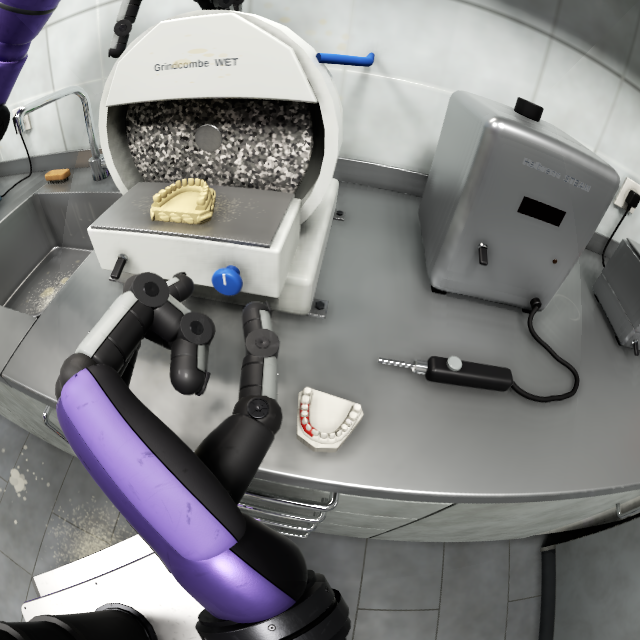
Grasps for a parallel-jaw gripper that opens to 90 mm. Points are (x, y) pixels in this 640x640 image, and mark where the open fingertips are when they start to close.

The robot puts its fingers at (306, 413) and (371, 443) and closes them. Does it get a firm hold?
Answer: No

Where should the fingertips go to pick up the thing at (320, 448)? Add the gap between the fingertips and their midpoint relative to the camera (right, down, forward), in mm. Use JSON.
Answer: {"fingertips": [[285, 413], [367, 434]], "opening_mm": 87, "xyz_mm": [6, 107, 330]}

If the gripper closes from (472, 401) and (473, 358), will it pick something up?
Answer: Yes

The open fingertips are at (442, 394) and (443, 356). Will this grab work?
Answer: Yes

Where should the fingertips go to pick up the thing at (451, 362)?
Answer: [[437, 350], [454, 401]]

